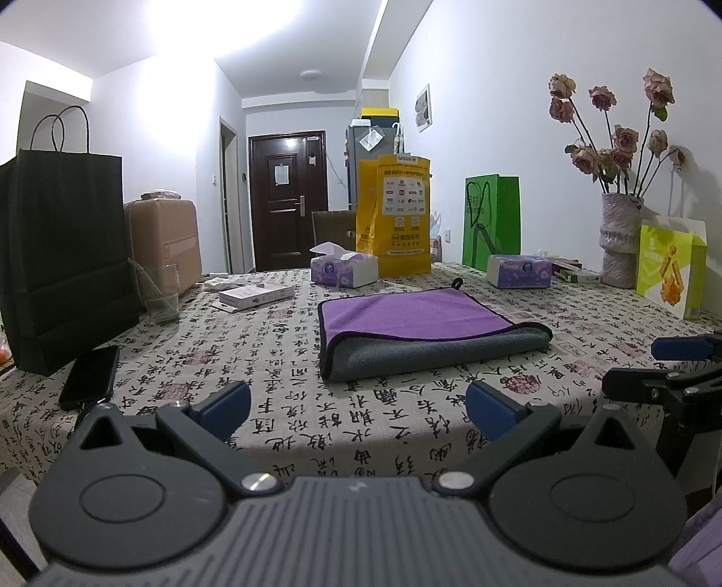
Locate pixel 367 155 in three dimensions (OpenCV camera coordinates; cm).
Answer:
(7.6, -148.0, 320.4)

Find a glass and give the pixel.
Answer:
(158, 294)

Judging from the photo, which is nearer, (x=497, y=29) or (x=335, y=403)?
(x=335, y=403)

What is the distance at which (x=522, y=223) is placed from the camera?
1339mm

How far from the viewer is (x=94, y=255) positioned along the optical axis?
0.42 meters

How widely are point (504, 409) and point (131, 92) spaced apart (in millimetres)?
3813

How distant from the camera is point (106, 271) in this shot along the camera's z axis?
45.0 centimetres

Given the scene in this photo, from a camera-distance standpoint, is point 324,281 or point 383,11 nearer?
point 324,281

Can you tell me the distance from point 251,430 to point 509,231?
809 mm

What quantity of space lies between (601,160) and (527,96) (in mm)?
690

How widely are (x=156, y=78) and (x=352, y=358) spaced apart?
3573 mm

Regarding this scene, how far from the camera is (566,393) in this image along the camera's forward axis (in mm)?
285

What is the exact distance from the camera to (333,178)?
478.8 centimetres

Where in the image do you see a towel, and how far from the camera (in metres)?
(420, 328), 0.481 metres

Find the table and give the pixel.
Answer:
(271, 361)

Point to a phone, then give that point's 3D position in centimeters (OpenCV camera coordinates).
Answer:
(90, 377), at (-33.6, 9.6, 31.4)

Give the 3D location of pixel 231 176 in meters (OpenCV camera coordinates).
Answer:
(-1.702, -1.652, 4.051)

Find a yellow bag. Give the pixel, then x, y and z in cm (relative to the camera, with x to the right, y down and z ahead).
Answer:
(393, 215), at (8.1, -20.7, 79.5)

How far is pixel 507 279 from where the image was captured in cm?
68.3

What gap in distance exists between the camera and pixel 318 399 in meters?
0.32

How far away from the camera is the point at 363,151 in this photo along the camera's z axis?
3193 mm

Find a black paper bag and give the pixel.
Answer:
[59, 262]

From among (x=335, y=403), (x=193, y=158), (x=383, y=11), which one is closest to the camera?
(x=335, y=403)
